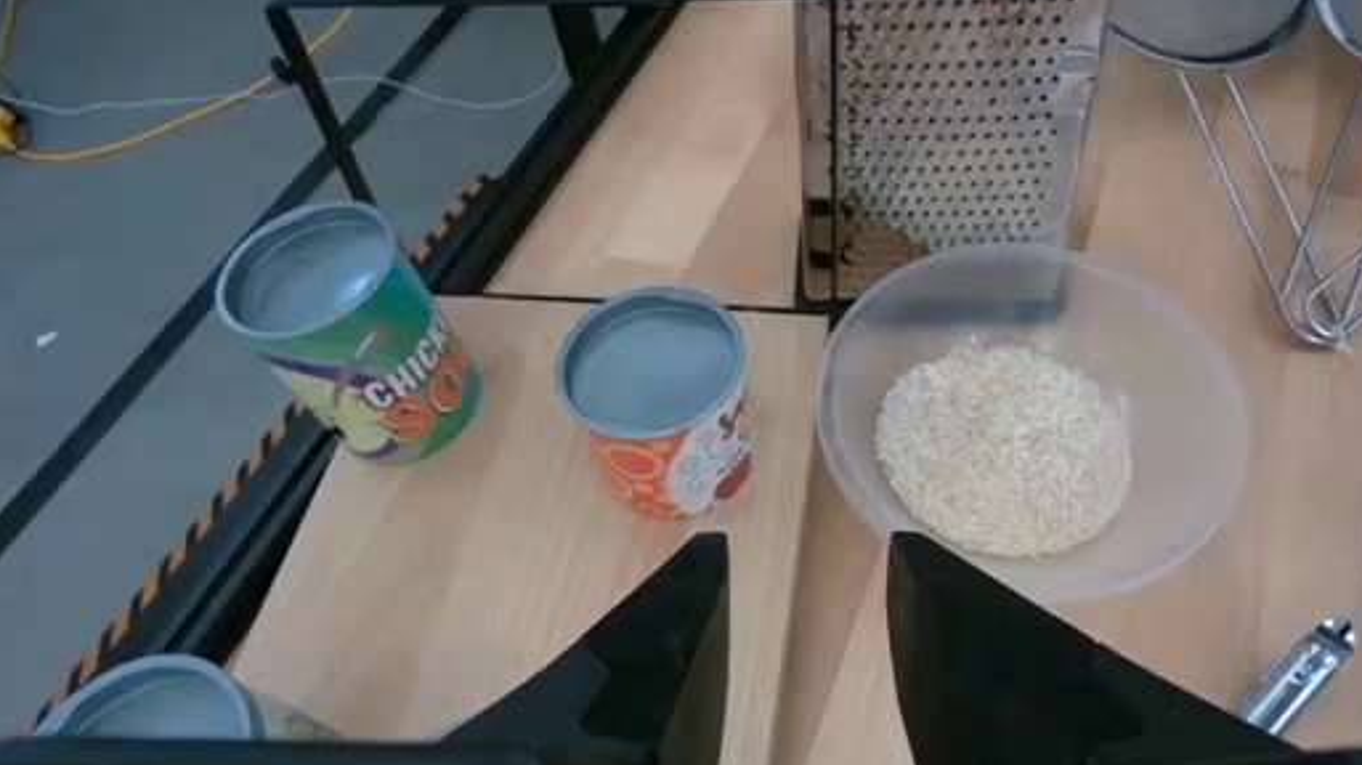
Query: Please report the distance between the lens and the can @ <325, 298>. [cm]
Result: 31 centimetres.
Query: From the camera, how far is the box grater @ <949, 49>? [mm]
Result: 305 millimetres.
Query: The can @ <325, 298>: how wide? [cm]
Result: 6 centimetres.
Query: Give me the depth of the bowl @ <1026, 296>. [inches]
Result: 15 inches.
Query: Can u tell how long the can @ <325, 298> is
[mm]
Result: 103 millimetres.
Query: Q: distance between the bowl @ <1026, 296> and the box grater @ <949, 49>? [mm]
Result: 119 millimetres.
